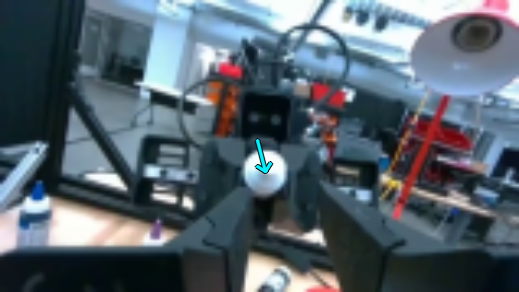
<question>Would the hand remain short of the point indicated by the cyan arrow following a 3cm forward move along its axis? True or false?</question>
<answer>false</answer>
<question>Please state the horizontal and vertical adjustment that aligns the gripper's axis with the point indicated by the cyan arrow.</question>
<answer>That's 0.8cm to the left and 0.4cm up.</answer>
